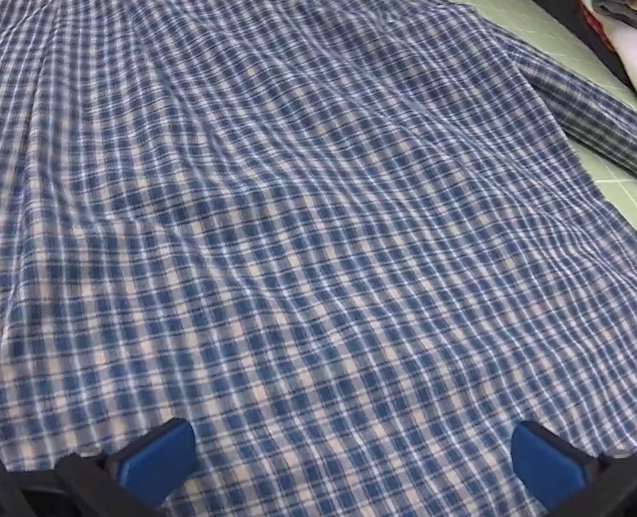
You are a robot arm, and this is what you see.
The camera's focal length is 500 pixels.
Input: Distance of the blue checked shirt @ <246, 186> from the lens (meters)?
Output: Relative to the camera, the blue checked shirt @ <246, 186> sits at a depth of 0.216 m.
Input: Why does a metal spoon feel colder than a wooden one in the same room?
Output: Metal conducts heat away from your hand faster than wood does.
Input: How far off is the spot at pixel <451, 232> from whoever took this picture (meters)?
Output: The distance between the camera and the spot at pixel <451, 232> comes out to 0.237 m.
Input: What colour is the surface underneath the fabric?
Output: It is light green.
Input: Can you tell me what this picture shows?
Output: A checked garment is spread out on a light green surface, with two gripper fingertips at the bottom and some other fabric in the top right corner.
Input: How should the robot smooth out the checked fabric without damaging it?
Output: Gently pull the edges outward.
